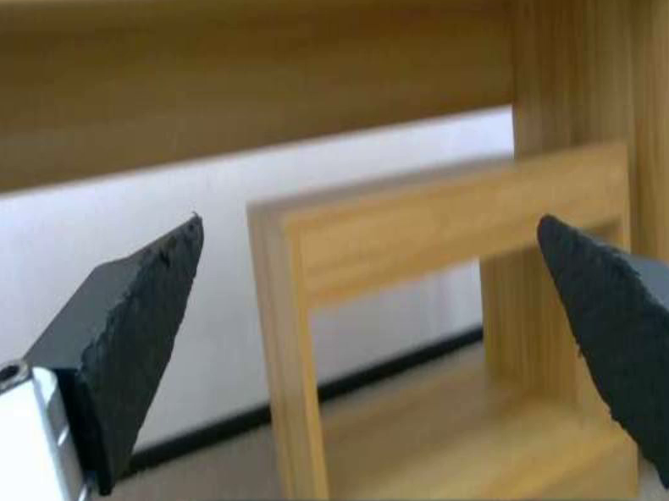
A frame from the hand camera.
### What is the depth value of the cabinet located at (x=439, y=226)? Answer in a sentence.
From the lens, the cabinet located at (x=439, y=226) is about 518mm away.

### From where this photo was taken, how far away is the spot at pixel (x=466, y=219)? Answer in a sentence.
The depth of the spot at pixel (x=466, y=219) is 528mm.

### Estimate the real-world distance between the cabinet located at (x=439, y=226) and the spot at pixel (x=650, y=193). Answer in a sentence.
The distance from the cabinet located at (x=439, y=226) to the spot at pixel (x=650, y=193) is 396mm.

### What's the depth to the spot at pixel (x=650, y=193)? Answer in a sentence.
The range from the camera to the spot at pixel (x=650, y=193) is 644mm.

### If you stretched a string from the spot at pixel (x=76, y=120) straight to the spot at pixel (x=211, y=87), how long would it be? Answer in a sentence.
The vector from the spot at pixel (x=76, y=120) to the spot at pixel (x=211, y=87) has a length of 197mm.

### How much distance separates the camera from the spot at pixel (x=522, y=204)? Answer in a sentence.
The spot at pixel (x=522, y=204) is at a depth of 553mm.

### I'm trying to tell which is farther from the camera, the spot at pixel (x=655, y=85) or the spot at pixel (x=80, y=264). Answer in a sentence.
When the spot at pixel (x=655, y=85) and the spot at pixel (x=80, y=264) are compared by camera distance, the farther is the spot at pixel (x=80, y=264).

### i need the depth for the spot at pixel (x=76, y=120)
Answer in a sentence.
The z-distance from the camera to the spot at pixel (x=76, y=120) is 604mm.

